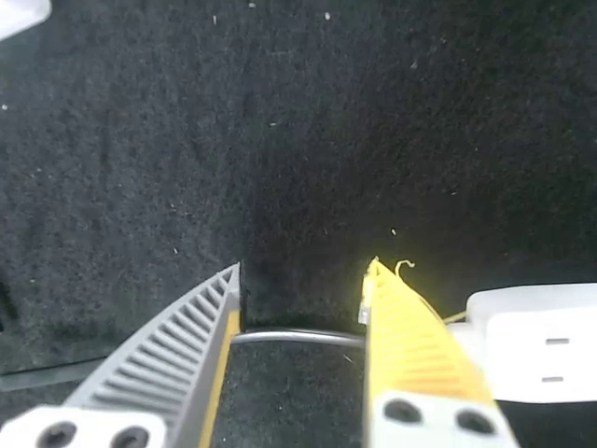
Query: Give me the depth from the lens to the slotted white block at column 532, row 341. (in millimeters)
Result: Approximately 113 mm
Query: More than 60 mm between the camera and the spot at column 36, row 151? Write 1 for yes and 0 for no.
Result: 1
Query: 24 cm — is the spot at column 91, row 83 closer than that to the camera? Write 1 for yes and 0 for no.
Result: 1
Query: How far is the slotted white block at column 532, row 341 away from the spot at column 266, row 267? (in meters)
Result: Approximately 0.076 m
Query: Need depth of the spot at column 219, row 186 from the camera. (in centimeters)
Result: Approximately 12.6 cm
